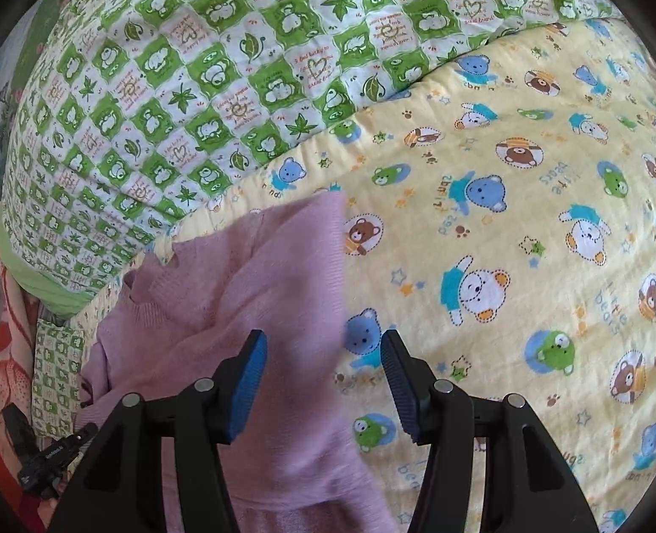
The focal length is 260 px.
distance camera the point at (485, 238) 11.7 cm
Depth comparison between the point at (388, 89) and the point at (407, 416): which is farther? the point at (388, 89)
What's the camera's distance to the point at (264, 105)? 19.6 cm
How far does the point at (409, 400) lie from the point of view of this shot? 7.4 cm
